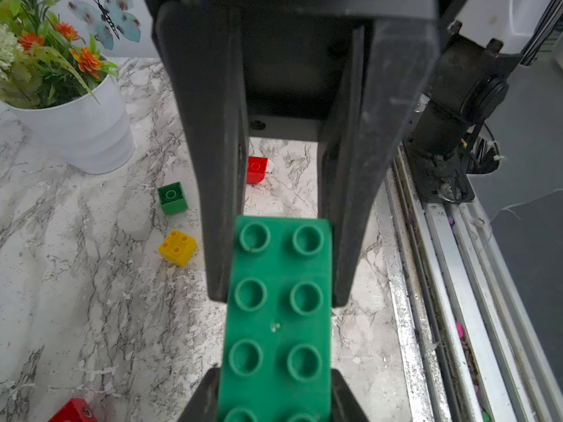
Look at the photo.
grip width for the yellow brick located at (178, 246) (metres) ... 0.035
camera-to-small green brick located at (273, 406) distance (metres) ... 0.071
